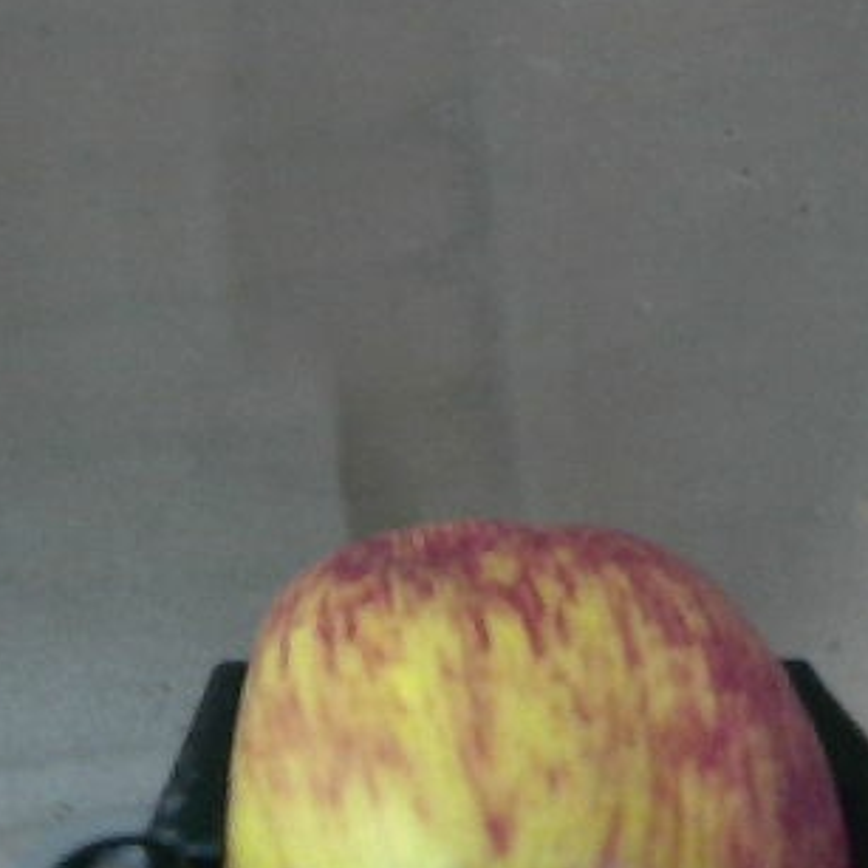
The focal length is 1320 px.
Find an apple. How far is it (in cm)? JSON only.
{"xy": [515, 730], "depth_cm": 10.7}
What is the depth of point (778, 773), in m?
0.113
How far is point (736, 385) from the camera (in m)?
0.204
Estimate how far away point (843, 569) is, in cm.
20.8
